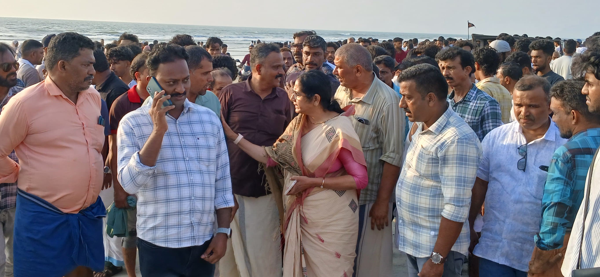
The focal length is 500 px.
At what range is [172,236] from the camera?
2.76 metres

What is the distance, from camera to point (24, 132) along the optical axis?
9.25 feet

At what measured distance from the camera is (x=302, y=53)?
5495 millimetres

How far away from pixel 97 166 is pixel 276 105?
1494 mm

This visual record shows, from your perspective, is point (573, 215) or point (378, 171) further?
point (378, 171)

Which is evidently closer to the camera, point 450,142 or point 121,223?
point 450,142

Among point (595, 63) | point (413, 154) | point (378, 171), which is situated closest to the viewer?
point (595, 63)

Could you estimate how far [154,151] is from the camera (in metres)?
2.64

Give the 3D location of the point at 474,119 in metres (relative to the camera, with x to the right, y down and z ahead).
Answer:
(1.43, -0.16, 4.27)

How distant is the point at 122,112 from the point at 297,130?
5.16 ft

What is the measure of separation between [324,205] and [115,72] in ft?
10.9

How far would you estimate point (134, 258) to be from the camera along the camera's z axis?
4.48 metres

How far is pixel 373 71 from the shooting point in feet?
13.5

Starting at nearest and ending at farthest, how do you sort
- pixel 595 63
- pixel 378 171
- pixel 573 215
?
1. pixel 595 63
2. pixel 573 215
3. pixel 378 171

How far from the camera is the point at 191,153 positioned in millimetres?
2875

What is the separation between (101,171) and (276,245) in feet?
4.78

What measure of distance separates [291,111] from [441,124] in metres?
1.45

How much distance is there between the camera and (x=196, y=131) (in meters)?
2.93

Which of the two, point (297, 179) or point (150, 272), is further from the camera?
point (297, 179)

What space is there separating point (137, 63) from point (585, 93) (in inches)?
130

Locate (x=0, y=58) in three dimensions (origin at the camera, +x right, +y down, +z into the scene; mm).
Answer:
(-2282, -611, 3659)

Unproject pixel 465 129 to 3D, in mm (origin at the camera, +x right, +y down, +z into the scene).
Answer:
(953, -55, 3001)

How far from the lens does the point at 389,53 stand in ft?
33.1
